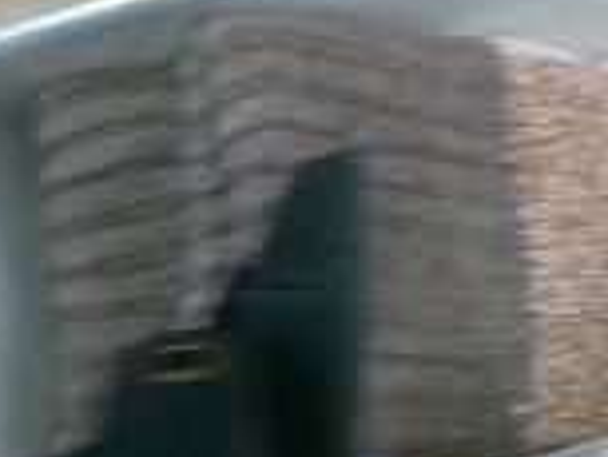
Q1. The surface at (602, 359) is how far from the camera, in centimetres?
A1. 17.3 cm

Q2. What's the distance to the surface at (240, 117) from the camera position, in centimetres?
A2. 15.4 cm

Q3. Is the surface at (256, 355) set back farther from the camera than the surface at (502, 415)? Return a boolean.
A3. false

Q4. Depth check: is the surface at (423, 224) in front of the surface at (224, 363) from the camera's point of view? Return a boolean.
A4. false

